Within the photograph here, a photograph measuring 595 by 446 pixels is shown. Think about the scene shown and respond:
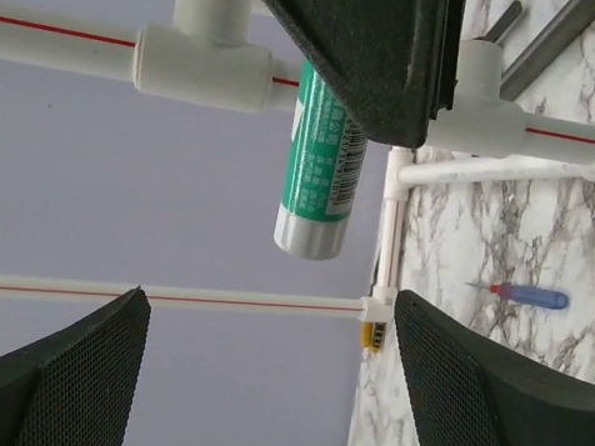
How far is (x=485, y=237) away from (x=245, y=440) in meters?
0.50

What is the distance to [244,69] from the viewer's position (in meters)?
0.24

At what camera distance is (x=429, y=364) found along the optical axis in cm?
11.3

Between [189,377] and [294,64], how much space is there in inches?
23.23

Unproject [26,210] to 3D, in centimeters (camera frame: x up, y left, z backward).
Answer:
(1.7, 36.1, -64.7)

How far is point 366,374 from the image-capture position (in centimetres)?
74.9

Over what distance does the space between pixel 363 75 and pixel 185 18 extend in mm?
166

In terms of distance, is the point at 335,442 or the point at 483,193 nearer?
the point at 483,193

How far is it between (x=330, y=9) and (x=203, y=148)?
0.62m

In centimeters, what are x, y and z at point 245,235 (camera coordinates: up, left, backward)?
(-1.9, 7.7, -72.4)

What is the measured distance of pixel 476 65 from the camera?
0.890ft

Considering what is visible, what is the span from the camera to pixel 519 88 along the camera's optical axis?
45.6 centimetres

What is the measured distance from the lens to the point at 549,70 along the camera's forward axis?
1.412 ft

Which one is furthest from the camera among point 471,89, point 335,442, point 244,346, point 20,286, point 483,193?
point 335,442

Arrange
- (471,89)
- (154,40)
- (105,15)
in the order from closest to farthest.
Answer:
1. (154,40)
2. (471,89)
3. (105,15)

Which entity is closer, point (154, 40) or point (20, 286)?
point (154, 40)

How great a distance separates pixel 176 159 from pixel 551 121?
513mm

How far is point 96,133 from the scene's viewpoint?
66.2 cm

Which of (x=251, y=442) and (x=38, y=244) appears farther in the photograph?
(x=251, y=442)

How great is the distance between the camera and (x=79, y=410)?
96mm

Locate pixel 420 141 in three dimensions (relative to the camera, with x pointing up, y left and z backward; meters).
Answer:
(0.017, -0.025, -0.100)

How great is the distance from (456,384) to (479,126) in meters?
0.21

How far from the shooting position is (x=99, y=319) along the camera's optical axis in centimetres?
11.4
